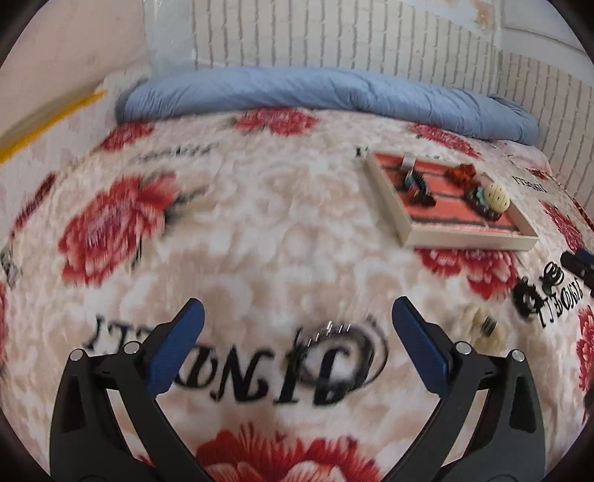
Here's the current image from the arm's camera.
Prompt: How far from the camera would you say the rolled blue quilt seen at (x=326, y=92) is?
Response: 67.5 centimetres

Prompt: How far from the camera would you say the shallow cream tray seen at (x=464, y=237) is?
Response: 25.0 centimetres

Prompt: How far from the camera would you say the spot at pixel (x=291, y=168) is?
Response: 39.2 centimetres

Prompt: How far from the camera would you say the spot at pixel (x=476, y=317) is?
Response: 17.9 centimetres

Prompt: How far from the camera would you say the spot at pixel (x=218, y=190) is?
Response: 34.4 centimetres

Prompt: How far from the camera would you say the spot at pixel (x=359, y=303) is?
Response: 21.6 centimetres

